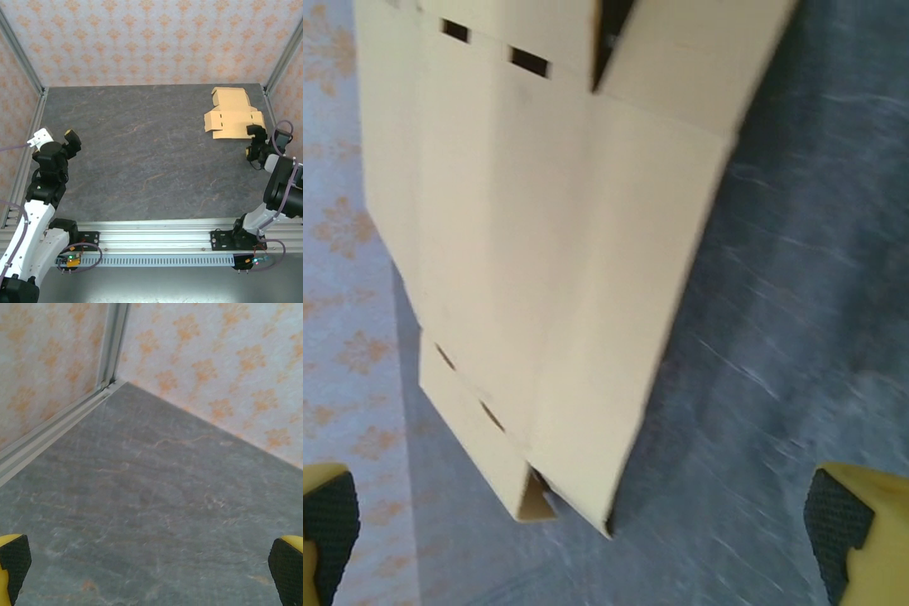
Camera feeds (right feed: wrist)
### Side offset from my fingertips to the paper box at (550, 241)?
0.9 cm to the left

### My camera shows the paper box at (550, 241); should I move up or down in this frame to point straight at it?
Up

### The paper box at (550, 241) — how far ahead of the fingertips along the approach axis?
7.6 cm

